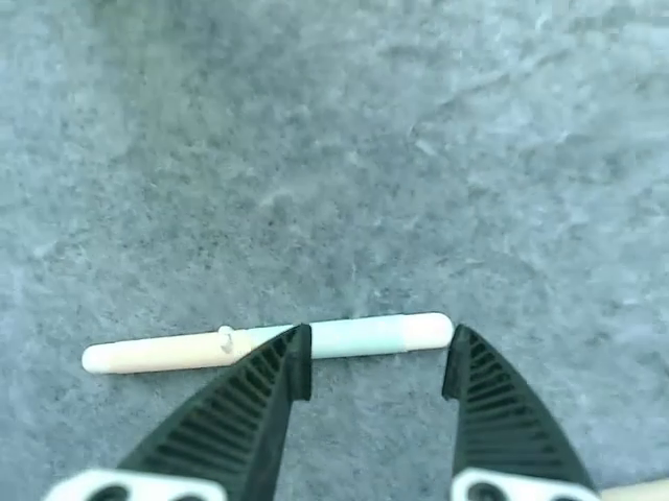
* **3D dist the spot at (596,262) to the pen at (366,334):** 0.072 m
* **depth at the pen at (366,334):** 0.150 m
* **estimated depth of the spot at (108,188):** 0.178 m
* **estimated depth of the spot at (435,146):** 0.146 m
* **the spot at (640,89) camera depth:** 0.131 m
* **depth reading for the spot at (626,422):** 0.145 m
